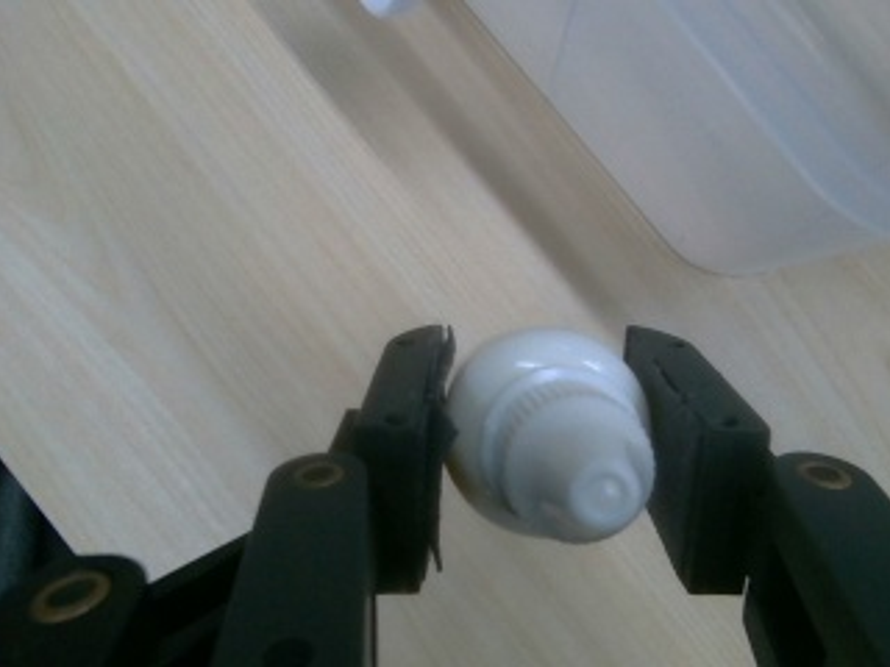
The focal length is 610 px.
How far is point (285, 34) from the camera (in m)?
0.202
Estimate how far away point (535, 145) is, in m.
0.204
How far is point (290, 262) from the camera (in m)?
0.200
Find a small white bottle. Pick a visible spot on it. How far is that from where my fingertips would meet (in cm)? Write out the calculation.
Where the fingertips would meet: pixel (525, 368), depth ≈ 11.2 cm
Small white bottle: pixel (546, 404), depth ≈ 7.7 cm
Forward = object depth − fingertip depth = 7.7 − 11.2 = -3.5 cm
Right of the fingertips ≈ 0.0 cm
Down from the fingertips ≈ 0.3 cm
Total distance = √(forward² + right² + down²) = √((-3.5)² + 0.0² + 0.3²) = 3.5 cm
